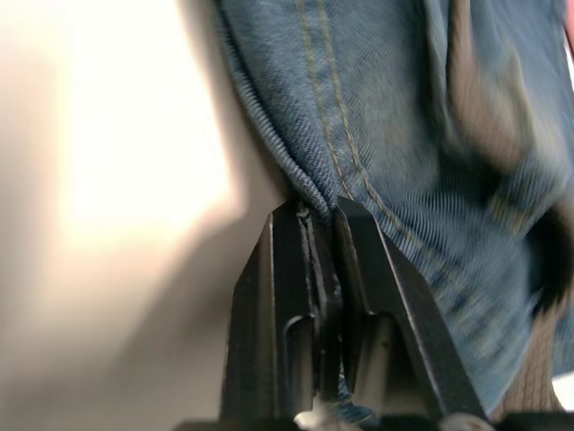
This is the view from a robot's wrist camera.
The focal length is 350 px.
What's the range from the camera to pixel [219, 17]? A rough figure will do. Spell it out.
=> eighty-five millimetres
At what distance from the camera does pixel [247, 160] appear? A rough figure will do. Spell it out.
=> ninety-three millimetres
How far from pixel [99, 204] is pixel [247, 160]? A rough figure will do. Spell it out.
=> thirty-eight millimetres
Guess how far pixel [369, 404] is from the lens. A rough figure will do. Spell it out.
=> sixty-four millimetres
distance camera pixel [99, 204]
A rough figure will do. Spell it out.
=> seventy-three millimetres
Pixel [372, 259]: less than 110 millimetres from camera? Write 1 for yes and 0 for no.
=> 1
